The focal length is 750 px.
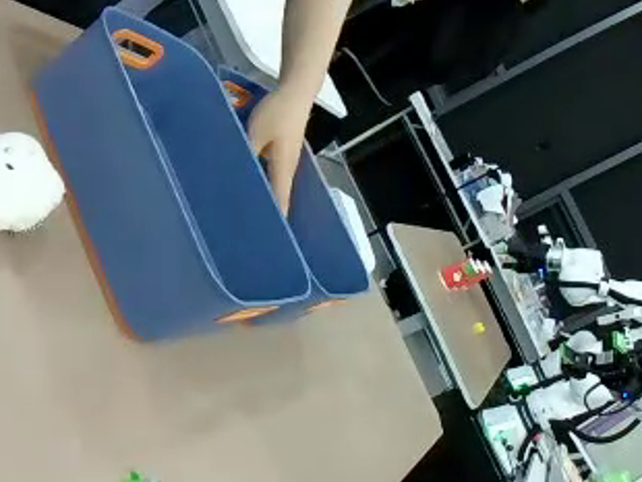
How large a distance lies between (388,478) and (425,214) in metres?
3.89

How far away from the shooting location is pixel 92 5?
78.4cm

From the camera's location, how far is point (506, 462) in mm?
2057

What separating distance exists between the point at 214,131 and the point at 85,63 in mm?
194

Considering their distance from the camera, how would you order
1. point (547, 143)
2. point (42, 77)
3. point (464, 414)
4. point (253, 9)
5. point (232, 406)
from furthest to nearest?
point (547, 143)
point (464, 414)
point (253, 9)
point (232, 406)
point (42, 77)

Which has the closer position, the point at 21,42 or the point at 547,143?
the point at 21,42

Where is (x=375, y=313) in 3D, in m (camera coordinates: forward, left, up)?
(1.172, -0.086, -0.113)

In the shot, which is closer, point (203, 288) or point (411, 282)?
point (203, 288)

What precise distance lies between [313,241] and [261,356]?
0.20 meters

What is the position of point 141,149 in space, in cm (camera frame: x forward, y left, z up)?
(54.5, 13.3, 6.8)

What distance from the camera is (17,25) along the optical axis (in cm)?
62.5

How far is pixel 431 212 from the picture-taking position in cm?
469.5

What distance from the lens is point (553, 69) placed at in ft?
14.79

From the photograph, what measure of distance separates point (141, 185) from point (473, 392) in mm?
1681

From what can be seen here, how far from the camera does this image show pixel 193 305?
0.54 metres

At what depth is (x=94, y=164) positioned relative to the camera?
56.7 cm

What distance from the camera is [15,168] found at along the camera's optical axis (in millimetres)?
461

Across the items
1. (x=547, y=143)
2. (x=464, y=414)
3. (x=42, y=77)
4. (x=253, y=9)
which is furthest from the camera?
(x=547, y=143)

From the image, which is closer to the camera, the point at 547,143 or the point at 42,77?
the point at 42,77

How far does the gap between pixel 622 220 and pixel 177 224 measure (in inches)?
169.47

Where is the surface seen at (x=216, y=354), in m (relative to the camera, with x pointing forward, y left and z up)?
(0.674, 0.096, -0.103)

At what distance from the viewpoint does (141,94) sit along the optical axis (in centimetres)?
74.7

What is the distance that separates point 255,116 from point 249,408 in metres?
0.34
